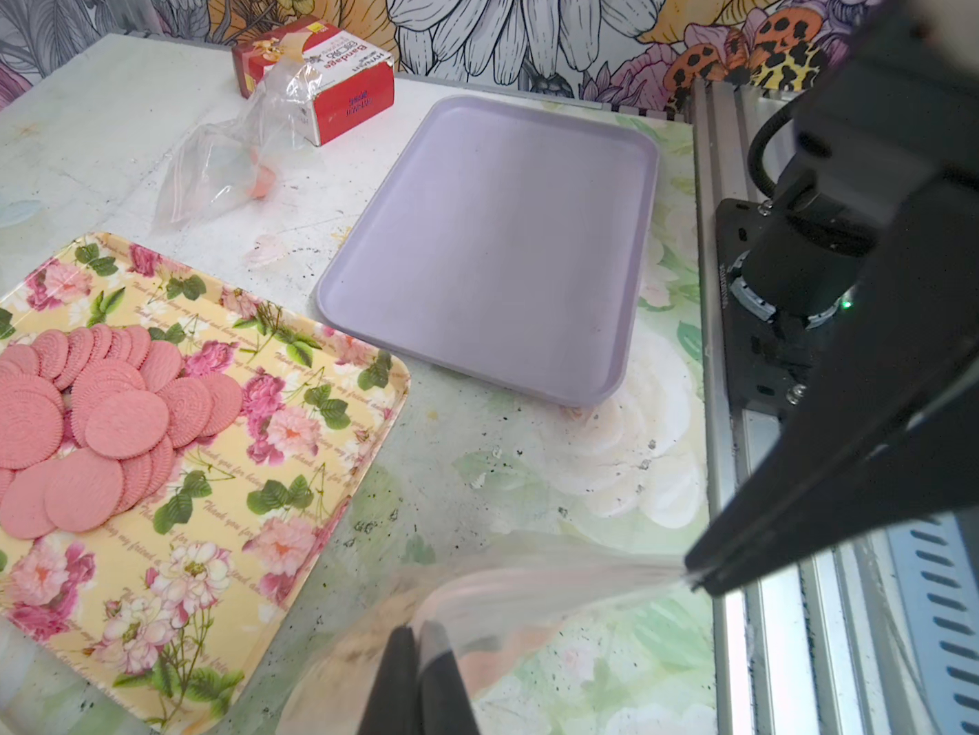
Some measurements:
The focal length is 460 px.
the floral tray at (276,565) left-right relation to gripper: left
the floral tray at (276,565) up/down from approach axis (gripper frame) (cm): down 10.3
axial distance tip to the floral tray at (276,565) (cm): 12.1
